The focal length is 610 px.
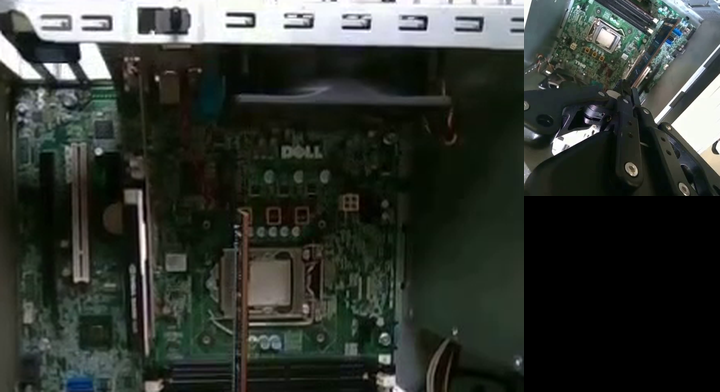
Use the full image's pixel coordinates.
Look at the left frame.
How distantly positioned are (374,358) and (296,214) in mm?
110

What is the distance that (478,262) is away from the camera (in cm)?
32.6

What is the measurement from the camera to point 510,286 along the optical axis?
295mm

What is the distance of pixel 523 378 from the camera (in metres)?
0.435

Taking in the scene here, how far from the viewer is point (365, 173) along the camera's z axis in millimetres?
408

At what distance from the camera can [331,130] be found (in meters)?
0.405

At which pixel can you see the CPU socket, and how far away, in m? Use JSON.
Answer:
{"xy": [266, 281], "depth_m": 0.392}

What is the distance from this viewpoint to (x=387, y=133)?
0.410 meters

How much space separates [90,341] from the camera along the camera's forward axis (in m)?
0.377

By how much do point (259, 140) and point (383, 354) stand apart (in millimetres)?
164

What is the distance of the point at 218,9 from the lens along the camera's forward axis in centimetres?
23.6

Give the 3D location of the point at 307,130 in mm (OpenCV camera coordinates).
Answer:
(28, -41, 402)

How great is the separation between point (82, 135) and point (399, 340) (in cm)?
25.1

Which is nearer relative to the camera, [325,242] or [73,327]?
[73,327]

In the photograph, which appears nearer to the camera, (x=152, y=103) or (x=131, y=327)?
(x=131, y=327)

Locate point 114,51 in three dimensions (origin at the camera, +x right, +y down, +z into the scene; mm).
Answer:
(-71, -69, 295)

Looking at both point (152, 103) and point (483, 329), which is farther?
point (152, 103)

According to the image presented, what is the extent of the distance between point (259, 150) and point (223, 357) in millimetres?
136
